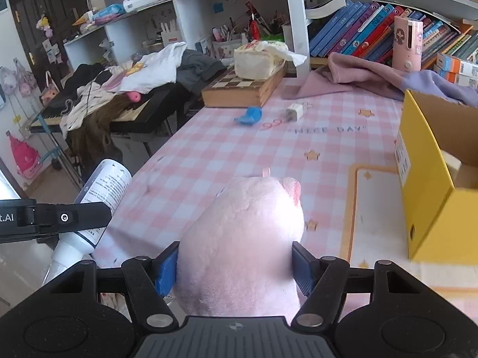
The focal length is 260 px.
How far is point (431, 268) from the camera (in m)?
0.218
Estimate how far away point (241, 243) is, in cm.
11.4
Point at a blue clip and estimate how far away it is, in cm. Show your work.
Position in the image: (250, 116)
Endpoints: (241, 125), (261, 108)
Apparent size = √((261 - 241)² + (125 - 108)²) = 26 px
Physical size ≈ 5.4 cm
Depth = focal length · physical size / apparent size = 260 · 5.4 / 26 = 54.0 cm
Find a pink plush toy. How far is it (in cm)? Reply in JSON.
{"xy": [243, 231], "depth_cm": 11.7}
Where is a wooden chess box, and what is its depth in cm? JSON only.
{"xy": [243, 90], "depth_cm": 54.3}
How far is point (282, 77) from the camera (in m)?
0.670
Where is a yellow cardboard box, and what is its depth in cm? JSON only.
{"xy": [448, 204], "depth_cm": 16.5}
